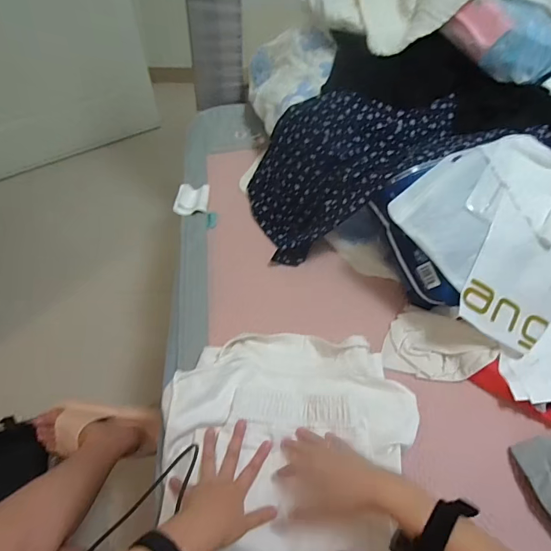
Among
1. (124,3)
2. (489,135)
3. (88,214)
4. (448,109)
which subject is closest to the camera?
(489,135)

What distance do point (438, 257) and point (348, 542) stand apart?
1.291ft

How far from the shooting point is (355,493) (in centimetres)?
42.2

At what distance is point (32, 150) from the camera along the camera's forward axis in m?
1.705

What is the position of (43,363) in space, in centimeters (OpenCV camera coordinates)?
(-88.1, 33.6, 154.0)

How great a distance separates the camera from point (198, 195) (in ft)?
2.673

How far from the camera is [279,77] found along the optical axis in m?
0.827

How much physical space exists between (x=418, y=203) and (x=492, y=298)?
0.178m

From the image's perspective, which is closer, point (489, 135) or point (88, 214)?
point (489, 135)

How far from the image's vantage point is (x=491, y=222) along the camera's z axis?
0.583 metres

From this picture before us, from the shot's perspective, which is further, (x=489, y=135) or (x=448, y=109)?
(x=448, y=109)

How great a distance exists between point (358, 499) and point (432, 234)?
0.370 metres

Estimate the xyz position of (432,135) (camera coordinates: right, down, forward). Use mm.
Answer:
(280, -249, 698)

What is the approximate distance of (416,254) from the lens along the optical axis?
1.980 feet

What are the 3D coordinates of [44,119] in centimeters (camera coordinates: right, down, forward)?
(-95.6, -65.1, 168.2)

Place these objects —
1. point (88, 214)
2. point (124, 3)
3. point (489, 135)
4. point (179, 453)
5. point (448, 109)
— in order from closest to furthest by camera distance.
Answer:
point (179, 453), point (489, 135), point (448, 109), point (124, 3), point (88, 214)

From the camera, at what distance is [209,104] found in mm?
1028

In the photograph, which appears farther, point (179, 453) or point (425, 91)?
point (425, 91)

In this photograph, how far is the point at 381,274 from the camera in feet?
2.316

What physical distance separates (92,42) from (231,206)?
1209 millimetres

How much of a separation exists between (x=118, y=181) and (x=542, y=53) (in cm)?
161.7

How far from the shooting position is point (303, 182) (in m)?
0.712

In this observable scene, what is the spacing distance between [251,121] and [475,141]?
51.9 centimetres
